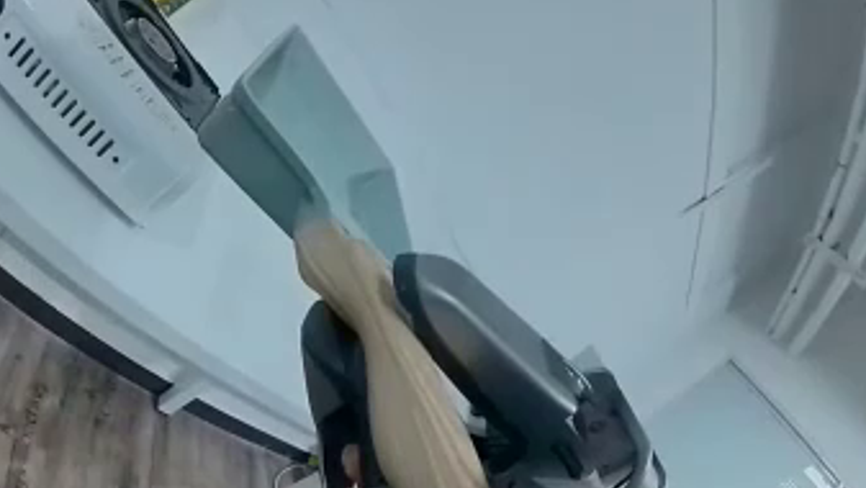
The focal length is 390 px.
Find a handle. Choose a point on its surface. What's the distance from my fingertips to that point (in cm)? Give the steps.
Where the fingertips would meet: at (476, 477), depth ≈ 11.0 cm
Handle: at (427, 458), depth ≈ 8.9 cm
Forward = object depth - fingertip depth = 8.9 - 11.0 = -2.1 cm
Right of the fingertips ≈ -1.3 cm
Down from the fingertips ≈ -1.5 cm
Total distance = √(forward² + right² + down²) = √((-2.1)² + (-1.3)² + (-1.5)²) = 2.9 cm
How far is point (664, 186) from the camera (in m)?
1.435
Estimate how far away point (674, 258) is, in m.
1.817
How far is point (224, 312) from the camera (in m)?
0.399
